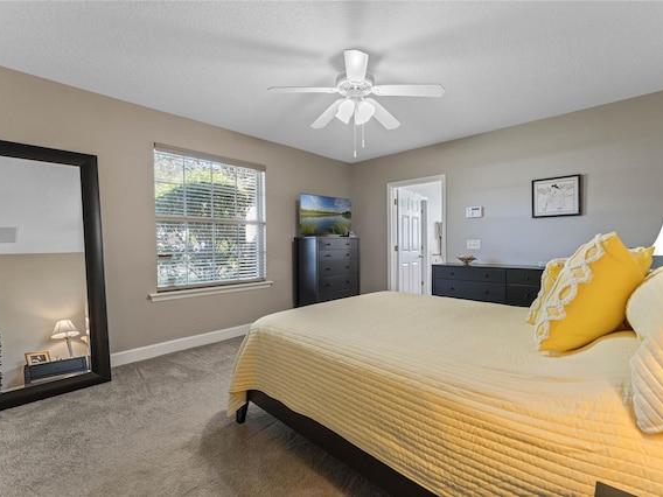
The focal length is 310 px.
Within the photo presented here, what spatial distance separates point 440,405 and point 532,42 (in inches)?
94.7

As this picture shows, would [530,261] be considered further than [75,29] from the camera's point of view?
Yes

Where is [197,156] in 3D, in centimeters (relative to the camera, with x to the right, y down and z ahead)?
(-150, -103, 358)

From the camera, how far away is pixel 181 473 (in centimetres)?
158

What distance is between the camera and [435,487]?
40.7 inches

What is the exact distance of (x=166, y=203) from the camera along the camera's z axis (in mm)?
3390

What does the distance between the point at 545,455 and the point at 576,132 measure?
3.56 metres

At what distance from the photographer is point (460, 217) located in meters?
4.09

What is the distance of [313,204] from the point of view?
4.56 m

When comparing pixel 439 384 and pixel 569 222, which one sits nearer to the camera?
pixel 439 384

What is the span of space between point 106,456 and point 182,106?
2922 mm

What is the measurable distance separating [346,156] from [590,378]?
4.52 m

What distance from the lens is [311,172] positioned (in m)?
4.75

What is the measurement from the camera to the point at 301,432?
161cm

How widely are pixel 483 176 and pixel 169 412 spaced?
4.00 m

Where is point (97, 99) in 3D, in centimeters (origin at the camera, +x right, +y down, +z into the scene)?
(-211, -135, 290)

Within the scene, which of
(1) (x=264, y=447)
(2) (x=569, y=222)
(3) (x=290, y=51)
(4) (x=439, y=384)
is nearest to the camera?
(4) (x=439, y=384)

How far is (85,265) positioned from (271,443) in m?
2.22

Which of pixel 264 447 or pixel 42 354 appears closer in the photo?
pixel 264 447

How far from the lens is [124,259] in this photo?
308cm

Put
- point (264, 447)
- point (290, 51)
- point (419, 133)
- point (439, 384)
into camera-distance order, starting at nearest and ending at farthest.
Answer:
point (439, 384), point (264, 447), point (290, 51), point (419, 133)

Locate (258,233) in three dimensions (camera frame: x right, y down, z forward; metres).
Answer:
(-0.96, -0.19, 4.17)

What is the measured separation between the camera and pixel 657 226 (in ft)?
9.11
